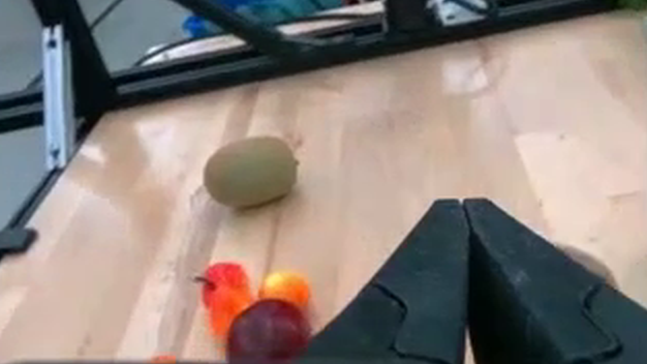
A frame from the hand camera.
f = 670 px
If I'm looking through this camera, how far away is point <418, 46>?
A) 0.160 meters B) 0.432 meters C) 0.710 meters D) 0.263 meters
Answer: C)
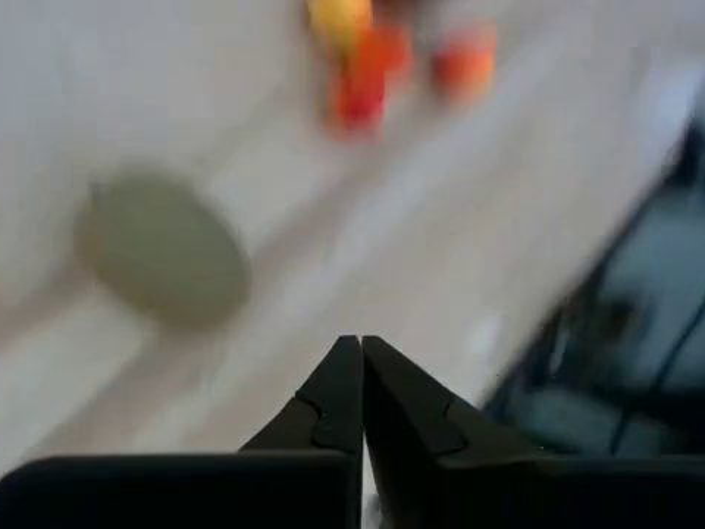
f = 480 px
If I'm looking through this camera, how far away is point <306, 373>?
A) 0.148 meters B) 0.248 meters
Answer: B)
